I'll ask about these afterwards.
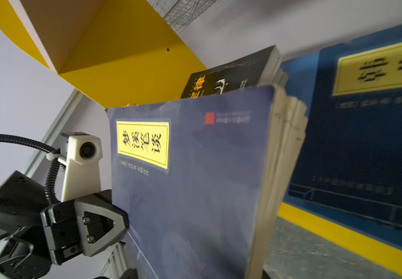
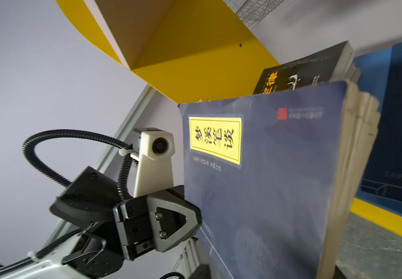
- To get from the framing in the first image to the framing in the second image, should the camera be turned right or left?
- Left
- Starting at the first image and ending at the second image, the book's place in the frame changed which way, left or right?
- Right
